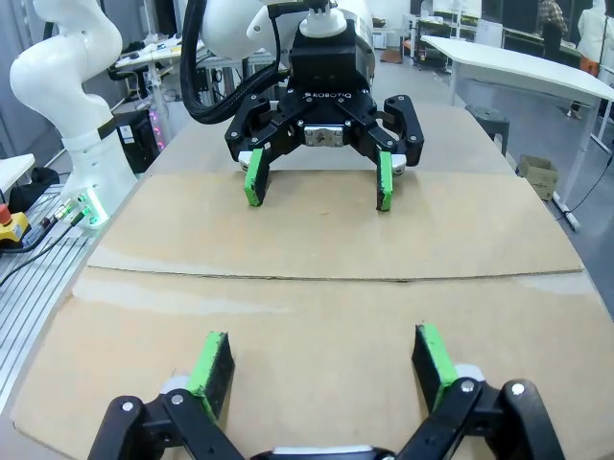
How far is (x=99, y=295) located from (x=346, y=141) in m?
0.21

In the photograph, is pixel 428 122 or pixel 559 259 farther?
pixel 428 122

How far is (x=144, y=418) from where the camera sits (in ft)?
0.30

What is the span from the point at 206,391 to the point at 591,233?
2.34 meters

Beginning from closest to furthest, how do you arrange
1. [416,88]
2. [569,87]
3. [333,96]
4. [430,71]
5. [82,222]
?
[333,96], [82,222], [569,87], [416,88], [430,71]

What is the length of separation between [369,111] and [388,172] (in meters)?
0.07

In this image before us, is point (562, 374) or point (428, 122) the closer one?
point (562, 374)

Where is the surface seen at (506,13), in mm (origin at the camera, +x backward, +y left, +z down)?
(-4494, -3484, -3968)

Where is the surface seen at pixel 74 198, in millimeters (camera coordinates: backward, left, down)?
(-589, 470, -81)

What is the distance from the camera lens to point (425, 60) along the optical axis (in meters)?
4.12

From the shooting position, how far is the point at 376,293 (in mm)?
169

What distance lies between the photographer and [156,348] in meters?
0.15

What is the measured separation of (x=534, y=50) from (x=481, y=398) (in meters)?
6.58

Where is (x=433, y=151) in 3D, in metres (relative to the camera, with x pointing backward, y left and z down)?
(-0.526, -0.202, -0.141)

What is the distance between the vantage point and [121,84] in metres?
3.54

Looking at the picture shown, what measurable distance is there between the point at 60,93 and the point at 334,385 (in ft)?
1.92

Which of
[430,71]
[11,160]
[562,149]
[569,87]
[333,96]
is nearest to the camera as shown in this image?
[333,96]

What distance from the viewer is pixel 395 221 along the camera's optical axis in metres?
0.21

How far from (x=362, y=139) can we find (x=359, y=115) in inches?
0.78

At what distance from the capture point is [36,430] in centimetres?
11.0

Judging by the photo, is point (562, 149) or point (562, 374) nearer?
point (562, 374)

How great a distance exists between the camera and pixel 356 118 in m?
0.25

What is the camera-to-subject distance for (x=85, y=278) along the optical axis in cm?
18.2
